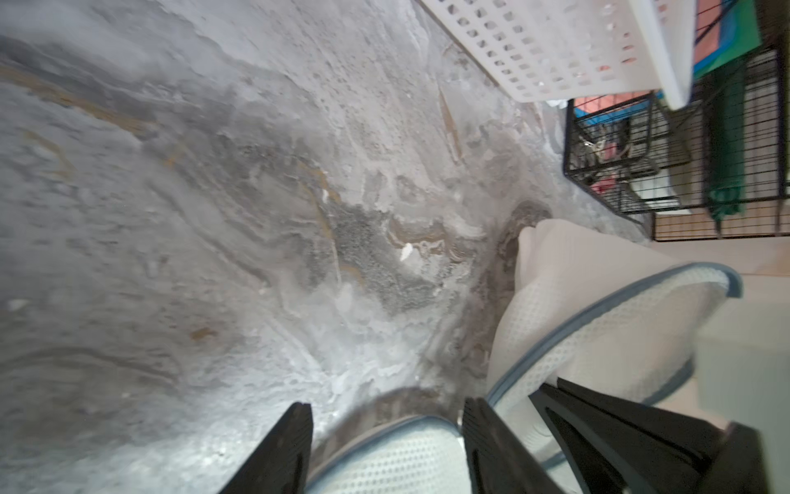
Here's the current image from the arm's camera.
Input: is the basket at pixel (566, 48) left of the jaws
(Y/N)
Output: N
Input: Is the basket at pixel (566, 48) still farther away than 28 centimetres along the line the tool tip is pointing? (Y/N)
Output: N
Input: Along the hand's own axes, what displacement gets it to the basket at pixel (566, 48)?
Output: 10.7 centimetres right; 11.5 centimetres up; 13.6 centimetres forward
